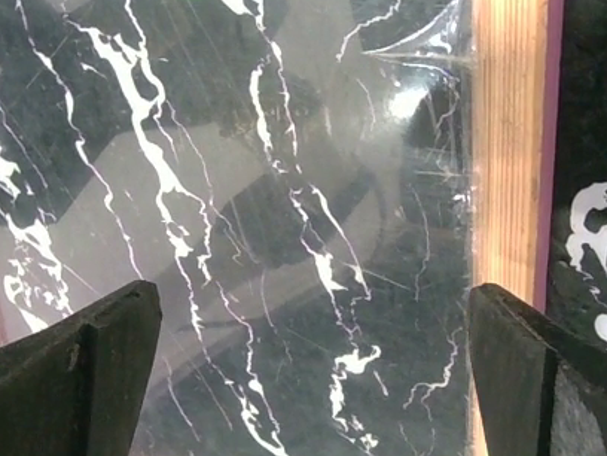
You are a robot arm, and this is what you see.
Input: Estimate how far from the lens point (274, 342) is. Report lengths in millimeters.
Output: 256
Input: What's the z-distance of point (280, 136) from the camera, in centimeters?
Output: 20.4
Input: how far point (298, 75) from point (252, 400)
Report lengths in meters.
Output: 0.153
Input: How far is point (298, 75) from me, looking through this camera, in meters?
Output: 0.190
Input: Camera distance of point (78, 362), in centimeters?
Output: 10.5
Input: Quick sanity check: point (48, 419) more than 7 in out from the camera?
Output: no
